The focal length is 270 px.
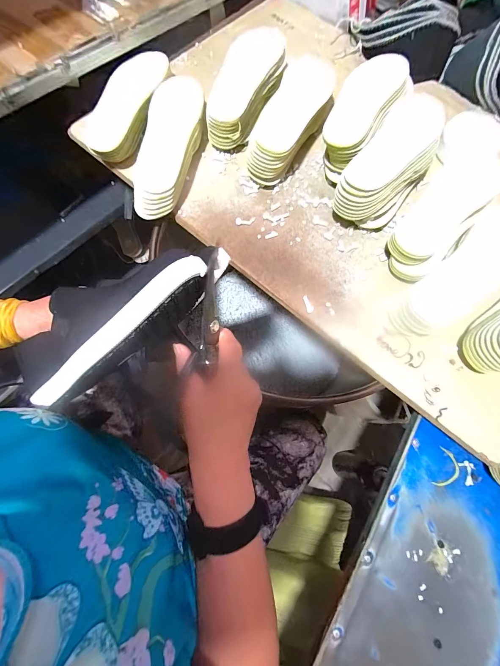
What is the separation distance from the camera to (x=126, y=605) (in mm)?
171

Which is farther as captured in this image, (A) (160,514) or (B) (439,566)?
(B) (439,566)

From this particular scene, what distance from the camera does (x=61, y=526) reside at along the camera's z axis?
0.19 m

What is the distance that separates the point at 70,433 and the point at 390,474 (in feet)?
1.37

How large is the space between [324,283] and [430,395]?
22.4cm

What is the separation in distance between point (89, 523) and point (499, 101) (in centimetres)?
89.9

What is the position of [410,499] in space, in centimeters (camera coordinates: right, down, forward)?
(23.0, 23.8, 39.3)

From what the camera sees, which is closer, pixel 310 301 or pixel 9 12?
pixel 310 301

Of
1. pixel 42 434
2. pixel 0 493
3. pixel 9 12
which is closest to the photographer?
pixel 0 493

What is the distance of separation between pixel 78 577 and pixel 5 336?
0.23 m

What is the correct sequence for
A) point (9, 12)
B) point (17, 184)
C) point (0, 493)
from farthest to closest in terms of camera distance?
point (17, 184) > point (9, 12) > point (0, 493)

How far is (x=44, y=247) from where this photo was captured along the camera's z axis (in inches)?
26.54

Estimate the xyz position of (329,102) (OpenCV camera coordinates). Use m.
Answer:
(0.134, -0.391, 0.466)

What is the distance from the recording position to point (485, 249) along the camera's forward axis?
0.41 metres

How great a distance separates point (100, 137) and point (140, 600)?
712mm

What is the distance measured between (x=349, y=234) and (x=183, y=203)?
0.930ft

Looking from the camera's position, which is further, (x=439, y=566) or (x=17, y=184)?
(x=17, y=184)

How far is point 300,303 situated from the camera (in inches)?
16.61

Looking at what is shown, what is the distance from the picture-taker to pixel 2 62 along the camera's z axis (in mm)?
418

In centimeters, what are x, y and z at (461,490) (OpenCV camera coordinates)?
(31.1, 23.2, 40.4)

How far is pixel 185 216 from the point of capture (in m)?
0.46

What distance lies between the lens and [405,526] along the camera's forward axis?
0.38 m

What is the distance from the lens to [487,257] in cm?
41.2
